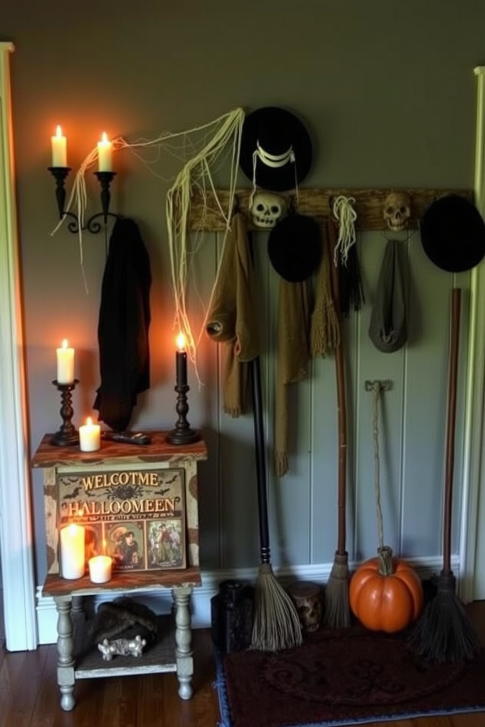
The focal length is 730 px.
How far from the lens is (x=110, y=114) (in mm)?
2436

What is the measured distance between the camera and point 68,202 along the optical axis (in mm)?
2453

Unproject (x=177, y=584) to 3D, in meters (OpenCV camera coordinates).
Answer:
(-0.20, 0.68, 2.25)

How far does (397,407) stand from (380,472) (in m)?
0.25

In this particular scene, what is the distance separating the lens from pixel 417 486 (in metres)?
2.79

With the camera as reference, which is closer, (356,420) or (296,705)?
(296,705)

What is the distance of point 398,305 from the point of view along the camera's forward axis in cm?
262

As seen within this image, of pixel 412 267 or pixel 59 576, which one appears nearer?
pixel 59 576

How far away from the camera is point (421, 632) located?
98.3 inches

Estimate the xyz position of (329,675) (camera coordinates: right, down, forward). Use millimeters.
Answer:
(276, 994, 2328)

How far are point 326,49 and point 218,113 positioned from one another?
44 centimetres

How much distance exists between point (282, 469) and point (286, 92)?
1.32 m

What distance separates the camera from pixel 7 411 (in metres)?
2.47

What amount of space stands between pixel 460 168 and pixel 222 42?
955 mm

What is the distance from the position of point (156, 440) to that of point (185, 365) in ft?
0.90

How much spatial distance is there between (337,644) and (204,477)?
2.40 ft

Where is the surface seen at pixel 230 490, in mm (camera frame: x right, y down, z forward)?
(-44, 465, 2678)

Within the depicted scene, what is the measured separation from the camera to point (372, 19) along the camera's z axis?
8.30 ft

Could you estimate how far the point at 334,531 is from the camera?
2766 millimetres

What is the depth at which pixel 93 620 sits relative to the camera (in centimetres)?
249
